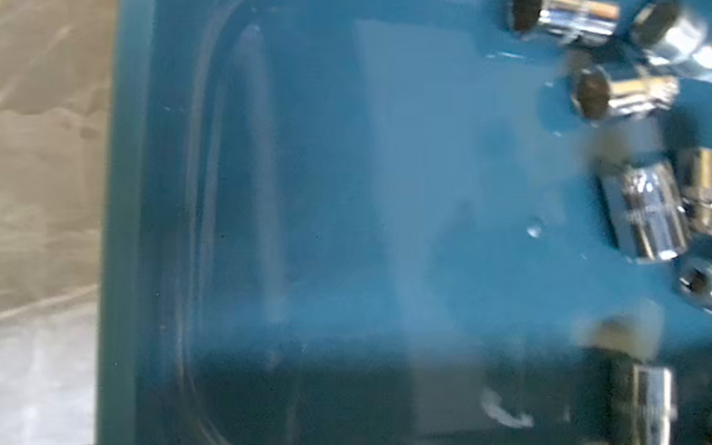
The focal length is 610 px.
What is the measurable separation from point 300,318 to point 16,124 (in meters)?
0.088

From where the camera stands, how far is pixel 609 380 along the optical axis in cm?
20.0

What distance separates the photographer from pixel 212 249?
0.523 ft

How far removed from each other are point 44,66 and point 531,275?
149mm

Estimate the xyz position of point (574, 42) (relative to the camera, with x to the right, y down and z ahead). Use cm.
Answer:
(6.7, -5.3, 19.2)

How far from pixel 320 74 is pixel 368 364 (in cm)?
7.7

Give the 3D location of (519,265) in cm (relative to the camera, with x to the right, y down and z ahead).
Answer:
(4.9, 1.1, 19.0)

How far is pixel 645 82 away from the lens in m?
0.196

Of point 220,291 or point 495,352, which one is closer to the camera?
point 220,291

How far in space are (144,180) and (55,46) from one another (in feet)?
0.250

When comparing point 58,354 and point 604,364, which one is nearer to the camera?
point 58,354

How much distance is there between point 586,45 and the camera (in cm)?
19.5

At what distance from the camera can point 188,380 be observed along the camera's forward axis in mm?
157

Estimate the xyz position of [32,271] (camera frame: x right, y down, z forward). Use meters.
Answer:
(-0.082, 0.011, 0.150)

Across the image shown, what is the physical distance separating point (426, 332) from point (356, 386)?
2.5 cm

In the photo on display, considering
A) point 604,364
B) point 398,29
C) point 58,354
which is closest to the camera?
point 58,354

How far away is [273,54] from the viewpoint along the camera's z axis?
16.5cm

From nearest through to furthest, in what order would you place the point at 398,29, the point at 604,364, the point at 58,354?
the point at 58,354, the point at 398,29, the point at 604,364

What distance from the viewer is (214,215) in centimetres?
16.0

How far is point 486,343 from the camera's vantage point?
18.6cm

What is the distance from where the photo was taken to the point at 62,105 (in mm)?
152

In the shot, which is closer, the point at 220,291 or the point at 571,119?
the point at 220,291

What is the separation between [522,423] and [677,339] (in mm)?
61
